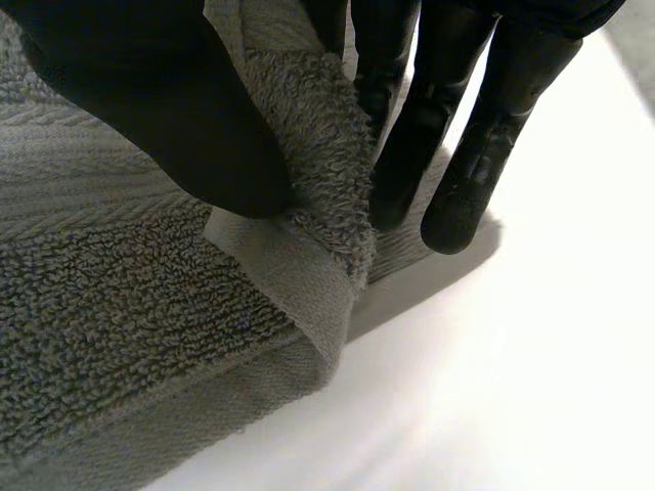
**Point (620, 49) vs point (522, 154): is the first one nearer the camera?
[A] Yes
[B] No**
B

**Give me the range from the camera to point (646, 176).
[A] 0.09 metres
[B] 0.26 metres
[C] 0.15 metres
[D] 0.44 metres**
D

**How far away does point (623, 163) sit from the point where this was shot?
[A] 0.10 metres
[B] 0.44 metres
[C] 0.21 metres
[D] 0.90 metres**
B

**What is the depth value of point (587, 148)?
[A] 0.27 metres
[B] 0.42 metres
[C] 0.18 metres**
B

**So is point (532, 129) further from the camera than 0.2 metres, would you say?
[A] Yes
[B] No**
A

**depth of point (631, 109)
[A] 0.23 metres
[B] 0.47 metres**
B

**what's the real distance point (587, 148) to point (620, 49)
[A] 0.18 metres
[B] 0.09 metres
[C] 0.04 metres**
A

